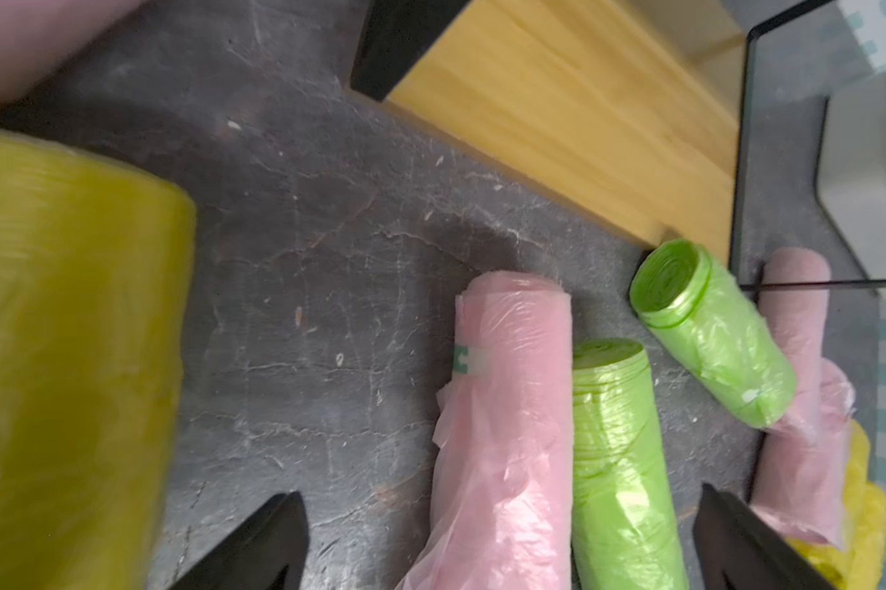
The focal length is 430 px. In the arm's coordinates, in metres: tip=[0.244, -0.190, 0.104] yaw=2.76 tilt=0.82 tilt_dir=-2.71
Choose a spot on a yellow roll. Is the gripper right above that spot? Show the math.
Yellow roll: pixel (17, 371)
Spot straight below the gripper: (356, 435)
Offset right in the image ≈ -0.084 m
Offset up in the image ≈ 0.032 m
Image right, in the arm's axes = (cos(yaw), sin(yaw)) = (cos(2.76), sin(2.76)) = (-0.928, 0.372)
Image up, in the arm's axes = (-sin(yaw), cos(yaw)) = (-0.372, -0.928)
Move = offset right · image right + offset up · image up = -0.084 · (-0.928, 0.372) + 0.032 · (-0.372, -0.928) = (0.066, -0.061) m
New position = tip + move = (0.244, -0.190) + (0.066, -0.061) = (0.310, -0.251) m
Distance to move = √(0.066² + (-0.061)²) = 0.090 m
Lined up (within 0.02 m)? 0.090 ≥ 0.02, so no
